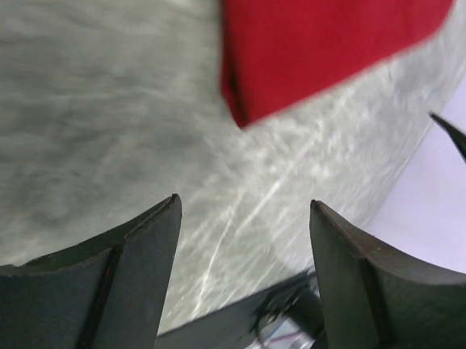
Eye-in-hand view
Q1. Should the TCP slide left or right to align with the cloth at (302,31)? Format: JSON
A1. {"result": "right"}

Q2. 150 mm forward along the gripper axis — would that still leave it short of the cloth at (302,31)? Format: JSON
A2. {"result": false}

